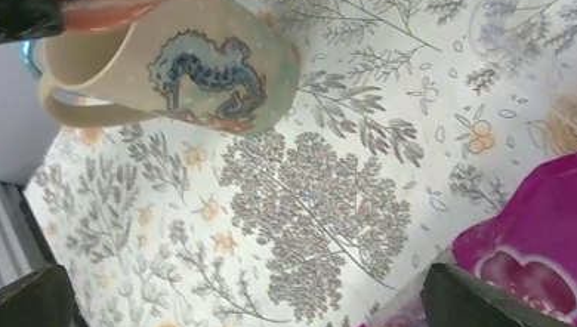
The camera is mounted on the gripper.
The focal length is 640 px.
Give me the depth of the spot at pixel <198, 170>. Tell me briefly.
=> The depth is 46.4 cm.
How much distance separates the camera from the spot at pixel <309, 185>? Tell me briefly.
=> The camera is 39.8 cm from the spot at pixel <309, 185>.
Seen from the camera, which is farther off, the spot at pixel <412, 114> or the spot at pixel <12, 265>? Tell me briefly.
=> The spot at pixel <12, 265> is deeper.
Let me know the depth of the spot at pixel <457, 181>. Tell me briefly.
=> It's roughly 34.0 cm from the lens.
